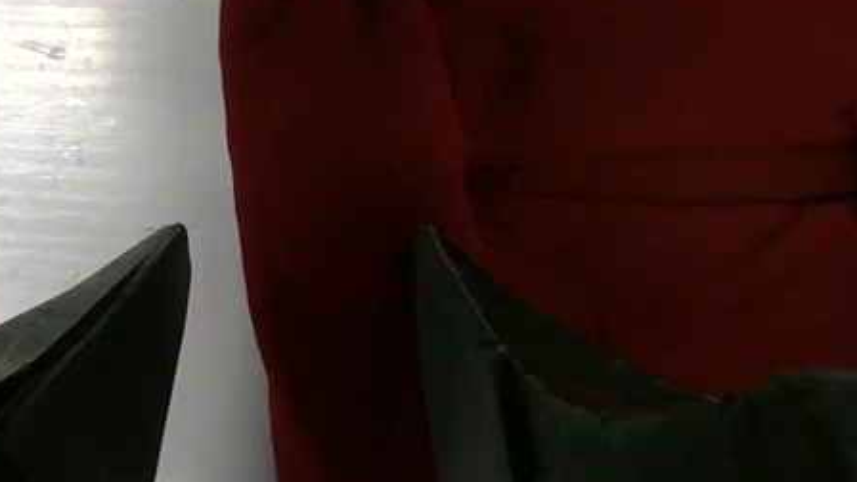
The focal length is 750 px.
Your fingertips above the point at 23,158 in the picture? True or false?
false

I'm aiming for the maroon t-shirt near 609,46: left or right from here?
right

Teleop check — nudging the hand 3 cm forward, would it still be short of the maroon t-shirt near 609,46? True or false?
true

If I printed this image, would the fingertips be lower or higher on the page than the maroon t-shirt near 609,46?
lower

